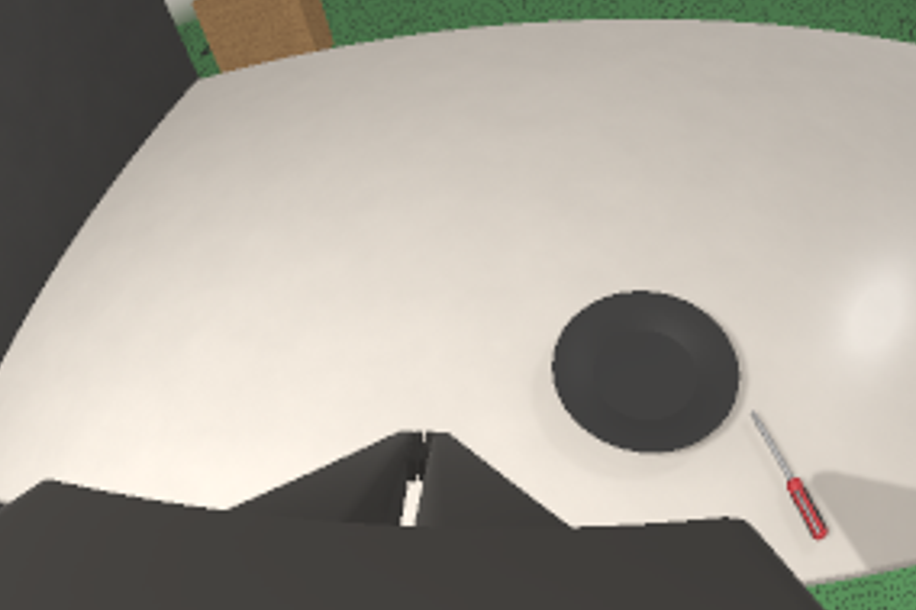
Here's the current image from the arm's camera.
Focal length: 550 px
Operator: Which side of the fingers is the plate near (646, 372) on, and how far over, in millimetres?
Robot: It comes to 159mm to the right.
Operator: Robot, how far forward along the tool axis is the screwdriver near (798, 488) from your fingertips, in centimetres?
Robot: About 19cm along the axis.
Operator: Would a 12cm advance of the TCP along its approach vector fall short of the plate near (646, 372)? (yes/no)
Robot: yes
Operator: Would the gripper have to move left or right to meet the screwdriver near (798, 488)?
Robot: Right, I think.
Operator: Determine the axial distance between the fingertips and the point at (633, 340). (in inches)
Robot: About 13in, forward only.
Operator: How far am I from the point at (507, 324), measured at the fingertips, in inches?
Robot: About 14in straight-line.
